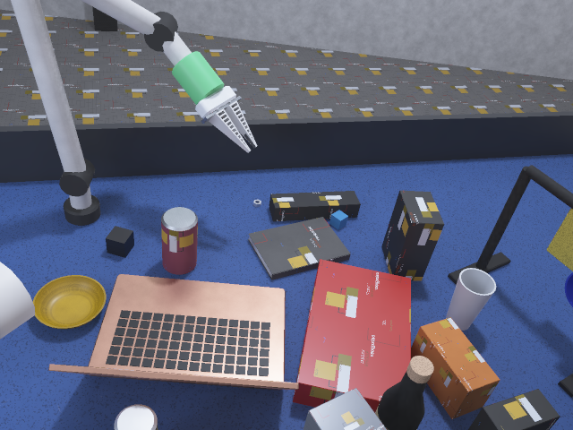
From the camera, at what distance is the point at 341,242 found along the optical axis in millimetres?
1188

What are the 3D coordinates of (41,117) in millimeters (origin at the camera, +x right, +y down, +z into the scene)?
(-1181, -468, 2711)

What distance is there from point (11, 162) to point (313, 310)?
72.5 cm

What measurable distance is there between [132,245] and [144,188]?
0.19 m

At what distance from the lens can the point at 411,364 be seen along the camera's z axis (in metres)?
0.71

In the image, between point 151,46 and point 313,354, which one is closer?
point 313,354

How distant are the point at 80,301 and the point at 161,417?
0.905 ft

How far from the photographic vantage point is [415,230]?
1.06 metres

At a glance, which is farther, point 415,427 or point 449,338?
point 449,338

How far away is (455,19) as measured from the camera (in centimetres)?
357.8

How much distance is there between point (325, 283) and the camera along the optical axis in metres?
1.04

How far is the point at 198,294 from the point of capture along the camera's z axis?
1.04 metres

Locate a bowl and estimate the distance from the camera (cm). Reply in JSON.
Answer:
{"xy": [69, 302], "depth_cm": 99.8}

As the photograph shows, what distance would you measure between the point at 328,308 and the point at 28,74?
2643mm

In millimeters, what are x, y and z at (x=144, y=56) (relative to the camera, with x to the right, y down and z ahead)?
(-839, -934, 3323)

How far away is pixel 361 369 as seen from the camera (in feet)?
2.96

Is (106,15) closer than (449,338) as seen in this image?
No

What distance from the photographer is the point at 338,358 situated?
0.91m

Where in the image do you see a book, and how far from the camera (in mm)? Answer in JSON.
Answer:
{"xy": [297, 247], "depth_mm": 1159}
